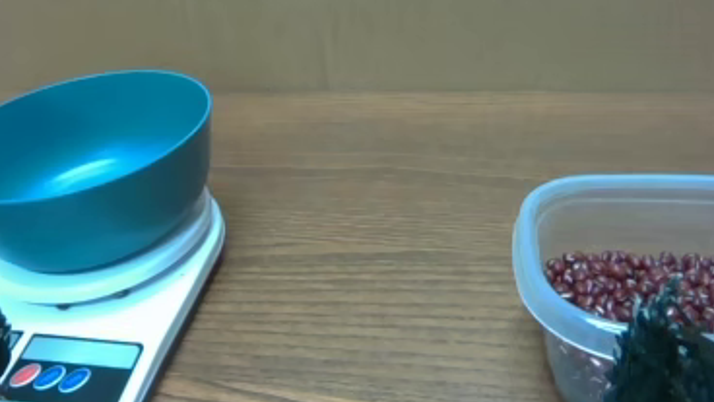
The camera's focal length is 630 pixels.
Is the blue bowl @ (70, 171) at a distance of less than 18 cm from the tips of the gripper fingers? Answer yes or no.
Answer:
No
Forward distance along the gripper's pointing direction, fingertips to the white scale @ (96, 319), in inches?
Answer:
7.5 in along the approach axis.
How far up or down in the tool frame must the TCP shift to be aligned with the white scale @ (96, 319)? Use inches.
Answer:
Move 6.9 in down.
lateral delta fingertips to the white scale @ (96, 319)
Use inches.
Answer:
Best guess: 4.8 in to the left.
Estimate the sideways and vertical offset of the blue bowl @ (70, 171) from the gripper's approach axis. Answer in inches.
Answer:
Go 7.0 in to the left and 6.1 in down.
